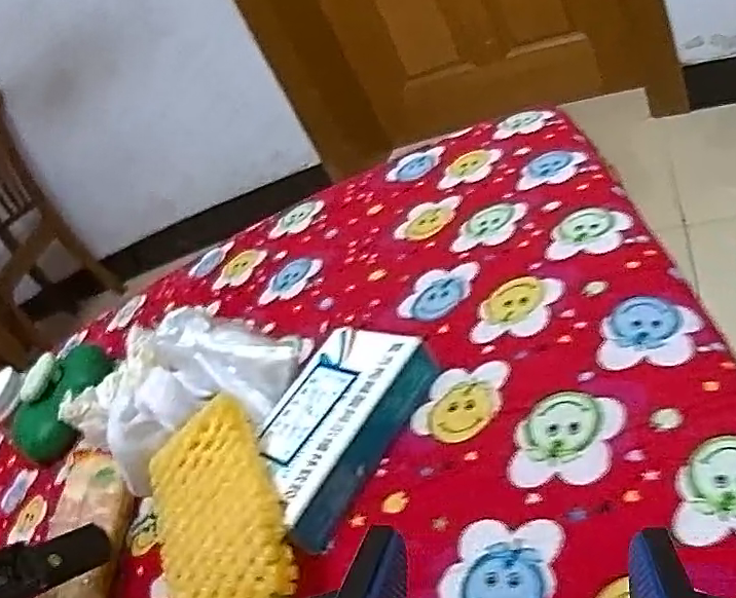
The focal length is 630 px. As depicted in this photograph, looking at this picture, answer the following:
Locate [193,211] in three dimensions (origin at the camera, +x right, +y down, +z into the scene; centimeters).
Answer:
(-57.5, -29.0, 201.4)

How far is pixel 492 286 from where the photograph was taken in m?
0.271

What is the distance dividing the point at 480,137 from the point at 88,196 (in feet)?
6.493

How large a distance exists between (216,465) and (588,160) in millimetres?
239

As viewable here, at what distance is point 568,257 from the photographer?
0.260 m

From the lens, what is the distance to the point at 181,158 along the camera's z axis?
1883 millimetres

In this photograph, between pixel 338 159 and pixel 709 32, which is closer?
pixel 709 32

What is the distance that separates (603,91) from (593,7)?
251 millimetres

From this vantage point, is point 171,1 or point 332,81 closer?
point 171,1

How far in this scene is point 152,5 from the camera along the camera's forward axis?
5.081ft

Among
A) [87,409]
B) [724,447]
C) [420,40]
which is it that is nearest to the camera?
[724,447]

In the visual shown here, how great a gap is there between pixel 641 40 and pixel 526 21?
13.79 inches

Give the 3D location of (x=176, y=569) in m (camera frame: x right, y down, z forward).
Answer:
(-0.072, 0.091, 0.204)

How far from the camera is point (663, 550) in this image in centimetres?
9.3

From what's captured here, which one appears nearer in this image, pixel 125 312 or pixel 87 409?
pixel 87 409

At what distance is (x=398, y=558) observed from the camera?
108mm

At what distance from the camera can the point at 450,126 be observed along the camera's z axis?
5.961 ft

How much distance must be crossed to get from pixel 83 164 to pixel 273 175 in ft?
2.307

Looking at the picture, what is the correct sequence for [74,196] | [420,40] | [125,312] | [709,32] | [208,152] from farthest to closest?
[74,196] → [208,152] → [420,40] → [709,32] → [125,312]

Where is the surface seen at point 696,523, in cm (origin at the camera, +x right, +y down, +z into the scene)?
(8.7, 6.1, 14.7)

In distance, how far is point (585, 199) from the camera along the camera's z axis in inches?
11.45

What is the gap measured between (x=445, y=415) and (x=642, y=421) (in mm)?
74

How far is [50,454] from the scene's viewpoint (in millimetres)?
370
